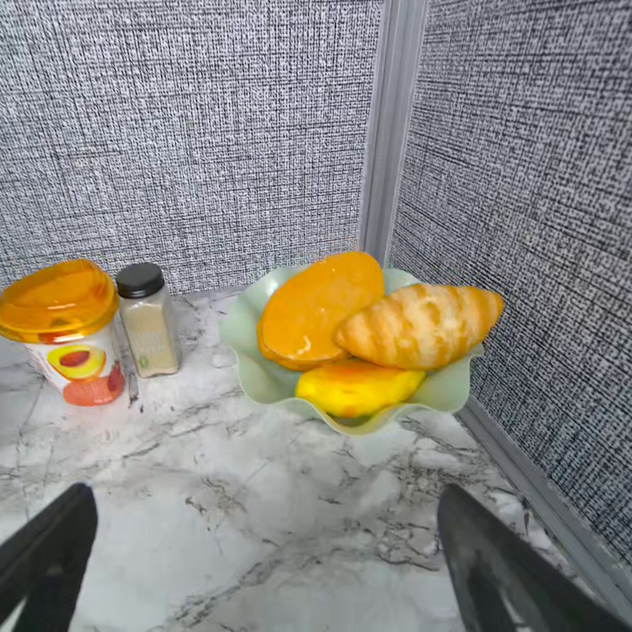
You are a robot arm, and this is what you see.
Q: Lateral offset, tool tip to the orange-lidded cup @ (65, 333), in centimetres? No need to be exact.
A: 17 centimetres left
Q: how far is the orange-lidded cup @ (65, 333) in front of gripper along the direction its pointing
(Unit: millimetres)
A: approximately 182 millimetres
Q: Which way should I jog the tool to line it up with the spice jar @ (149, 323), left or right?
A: left
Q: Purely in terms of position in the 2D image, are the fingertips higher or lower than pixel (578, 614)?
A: higher
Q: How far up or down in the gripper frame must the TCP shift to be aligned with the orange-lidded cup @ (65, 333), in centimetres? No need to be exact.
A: 6 centimetres down
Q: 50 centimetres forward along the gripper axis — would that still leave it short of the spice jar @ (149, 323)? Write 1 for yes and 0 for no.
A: 0
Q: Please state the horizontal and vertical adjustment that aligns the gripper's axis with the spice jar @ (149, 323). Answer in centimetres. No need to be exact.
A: 12 centimetres left, then 8 centimetres down
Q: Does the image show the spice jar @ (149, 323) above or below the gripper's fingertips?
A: above
